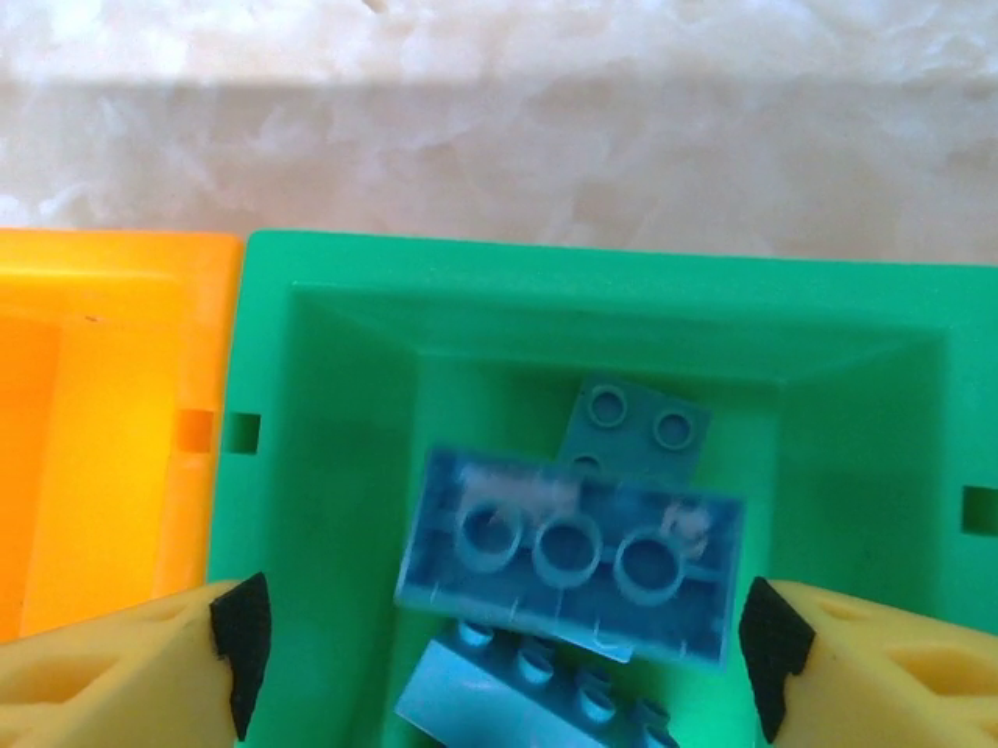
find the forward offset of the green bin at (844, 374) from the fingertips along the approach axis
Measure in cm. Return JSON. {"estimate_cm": 4}
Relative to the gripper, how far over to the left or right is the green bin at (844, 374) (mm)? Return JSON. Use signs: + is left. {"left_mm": -70}
